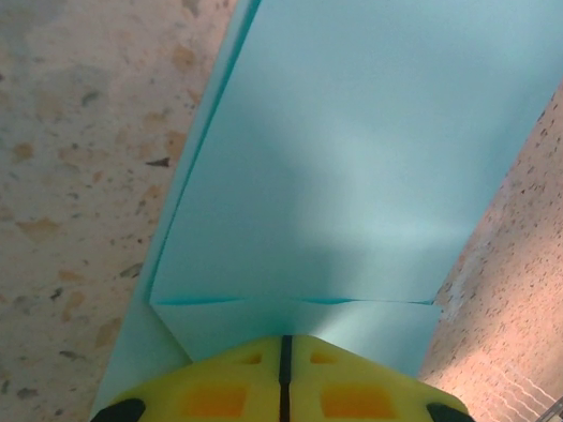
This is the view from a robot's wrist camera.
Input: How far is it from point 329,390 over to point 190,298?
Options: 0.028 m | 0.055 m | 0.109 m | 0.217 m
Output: 0.028 m
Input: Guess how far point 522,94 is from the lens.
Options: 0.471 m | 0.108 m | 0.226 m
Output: 0.108 m
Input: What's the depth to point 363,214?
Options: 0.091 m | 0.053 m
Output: 0.091 m
